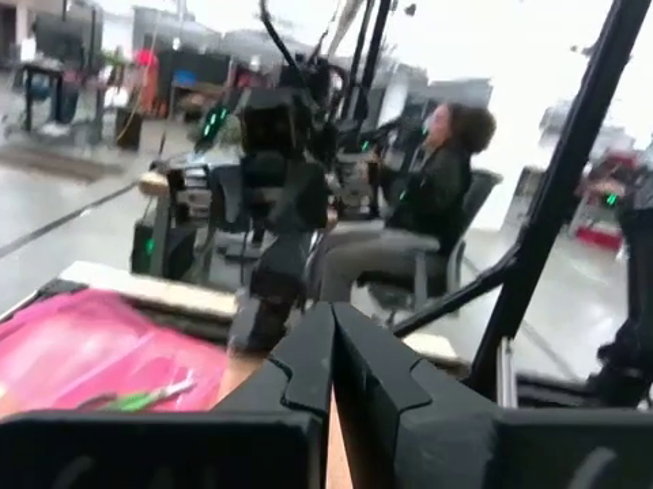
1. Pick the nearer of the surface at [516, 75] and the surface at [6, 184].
the surface at [6, 184]
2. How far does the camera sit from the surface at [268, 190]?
about 0.40 metres
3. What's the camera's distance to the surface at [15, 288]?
about 2.24 metres
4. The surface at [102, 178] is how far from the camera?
about 4.48 metres
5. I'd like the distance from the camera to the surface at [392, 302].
about 1.78 metres
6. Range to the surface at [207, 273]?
about 2.56 metres
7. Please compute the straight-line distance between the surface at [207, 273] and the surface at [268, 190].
about 2.27 metres
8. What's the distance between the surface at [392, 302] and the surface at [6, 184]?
about 3.67 metres
